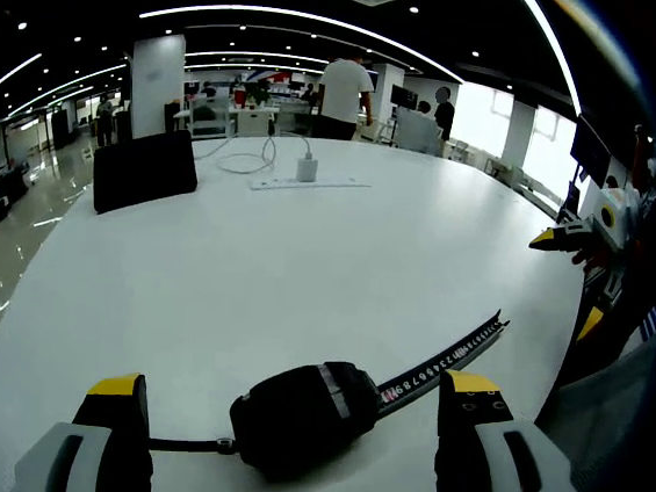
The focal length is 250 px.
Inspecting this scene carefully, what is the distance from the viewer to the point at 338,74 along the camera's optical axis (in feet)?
5.90

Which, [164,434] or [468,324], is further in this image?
[468,324]

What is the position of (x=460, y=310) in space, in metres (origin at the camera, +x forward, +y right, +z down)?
(0.278, 0.172, 0.080)

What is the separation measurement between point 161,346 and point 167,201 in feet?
1.04

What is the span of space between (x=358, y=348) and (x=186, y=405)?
158 millimetres

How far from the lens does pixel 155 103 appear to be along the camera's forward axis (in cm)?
345.3

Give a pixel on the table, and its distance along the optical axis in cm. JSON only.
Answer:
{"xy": [330, 241], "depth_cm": 35.5}

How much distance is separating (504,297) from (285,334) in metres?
0.34

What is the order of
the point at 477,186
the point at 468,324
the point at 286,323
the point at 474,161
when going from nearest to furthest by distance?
the point at 286,323
the point at 468,324
the point at 477,186
the point at 474,161

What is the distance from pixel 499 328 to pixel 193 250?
1.330 feet

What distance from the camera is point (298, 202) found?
1.471 ft

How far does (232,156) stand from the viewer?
2.161 feet

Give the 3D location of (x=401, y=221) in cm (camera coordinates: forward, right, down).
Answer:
(45.5, 13.9, -4.8)

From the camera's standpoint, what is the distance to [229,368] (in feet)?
0.57

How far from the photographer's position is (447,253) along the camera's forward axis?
0.39 metres

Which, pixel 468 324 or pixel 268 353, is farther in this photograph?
pixel 468 324

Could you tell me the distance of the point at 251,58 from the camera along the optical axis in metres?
4.83

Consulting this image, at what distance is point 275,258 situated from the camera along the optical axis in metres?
0.30
